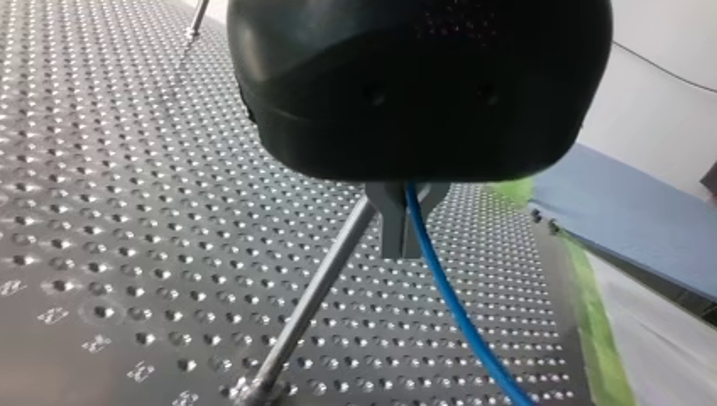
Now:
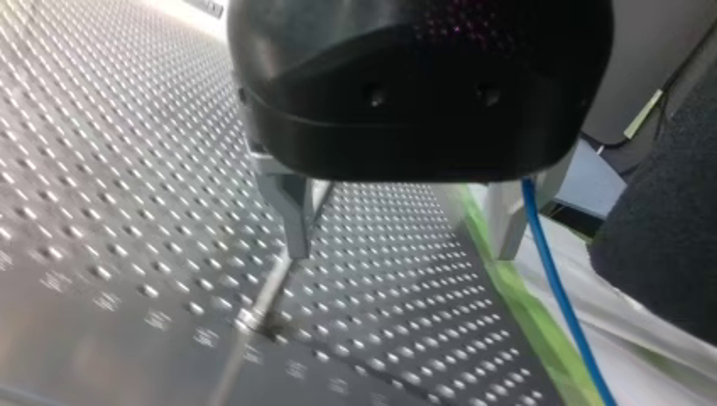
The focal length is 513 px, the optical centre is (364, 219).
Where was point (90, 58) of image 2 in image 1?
[203, 105]
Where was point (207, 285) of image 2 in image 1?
[216, 343]
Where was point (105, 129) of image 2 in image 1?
[185, 170]
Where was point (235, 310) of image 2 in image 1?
[236, 377]
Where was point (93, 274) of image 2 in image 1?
[97, 315]
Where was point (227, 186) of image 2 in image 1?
[289, 238]
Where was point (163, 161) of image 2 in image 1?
[230, 206]
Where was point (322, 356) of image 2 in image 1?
out of view
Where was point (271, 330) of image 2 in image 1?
[264, 403]
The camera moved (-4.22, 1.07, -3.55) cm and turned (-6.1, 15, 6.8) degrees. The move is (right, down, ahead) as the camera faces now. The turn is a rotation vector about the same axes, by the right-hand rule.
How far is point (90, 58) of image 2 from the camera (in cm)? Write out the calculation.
Same point in image 1: (203, 105)
Lens distortion: small
Corrected for the turn = (203, 105) rotated by (6.1, -15, -6.8) degrees = (11, 58)
Disparity in x = 11 - 90 = -79 px
Pixels from centre = 11 - 364 = -353 px
Depth = (focal length · move right - pixels from centre · move ahead) / disparity = (513 · (-4.22) - (-353) · (-3.55)) / (-79) = (-2164.86 - 1253.15) / (-79) = -3418.01 / (-79) = 43.3 cm
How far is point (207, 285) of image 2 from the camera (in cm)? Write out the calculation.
Same point in image 1: (216, 343)
Lens distortion: small
Corrected for the turn = (216, 343) rotated by (6.1, -15, -6.8) degrees = (75, 324)
Disparity in x = 75 - 207 = -132 px
Pixels from centre = 75 - 364 = -289 px
Depth = (focal length · move right - pixels from centre · move ahead) / disparity = (513 · (-4.22) - (-289) · (-3.55)) / (-132) = (-2164.86 - 1025.95) / (-132) = -3190.81 / (-132) = 24.2 cm
